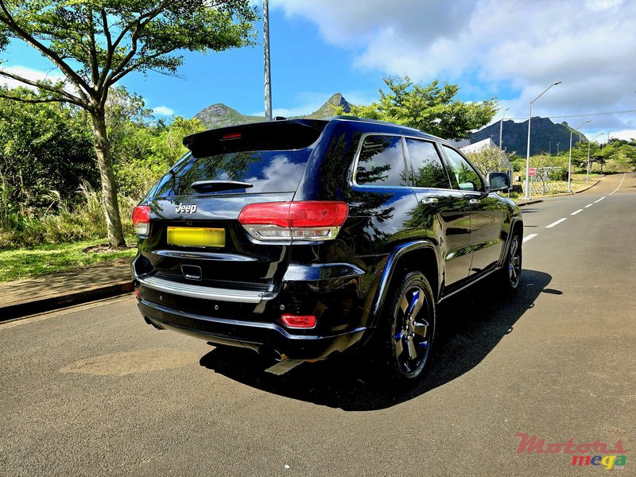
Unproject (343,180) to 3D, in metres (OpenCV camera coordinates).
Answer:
(0.15, -0.34, 2.45)

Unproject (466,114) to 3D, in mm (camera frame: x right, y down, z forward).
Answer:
(7745, -6458, 21750)

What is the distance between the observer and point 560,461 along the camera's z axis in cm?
207

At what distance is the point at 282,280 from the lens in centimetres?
227

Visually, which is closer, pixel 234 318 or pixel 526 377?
pixel 234 318

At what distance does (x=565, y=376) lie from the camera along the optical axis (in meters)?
2.98

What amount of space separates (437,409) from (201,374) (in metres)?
1.70

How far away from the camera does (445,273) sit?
332 cm

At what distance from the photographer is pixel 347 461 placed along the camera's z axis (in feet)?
6.85

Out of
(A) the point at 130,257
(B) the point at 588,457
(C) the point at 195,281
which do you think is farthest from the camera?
(A) the point at 130,257

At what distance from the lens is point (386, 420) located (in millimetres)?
2463

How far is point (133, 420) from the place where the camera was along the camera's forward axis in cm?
252

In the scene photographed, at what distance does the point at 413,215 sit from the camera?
287cm

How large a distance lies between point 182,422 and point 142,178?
36.7ft

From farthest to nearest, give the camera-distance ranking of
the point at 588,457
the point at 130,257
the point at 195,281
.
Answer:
the point at 130,257 → the point at 195,281 → the point at 588,457

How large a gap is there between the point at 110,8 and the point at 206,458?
7520 mm

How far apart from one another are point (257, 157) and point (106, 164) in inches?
293

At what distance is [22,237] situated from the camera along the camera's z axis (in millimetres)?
9227

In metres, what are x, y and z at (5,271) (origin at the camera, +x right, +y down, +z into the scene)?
(-4.83, 0.51, 6.45)

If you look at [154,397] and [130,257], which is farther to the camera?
[130,257]

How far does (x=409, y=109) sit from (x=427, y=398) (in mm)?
21153

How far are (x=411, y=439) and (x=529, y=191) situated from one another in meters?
38.2
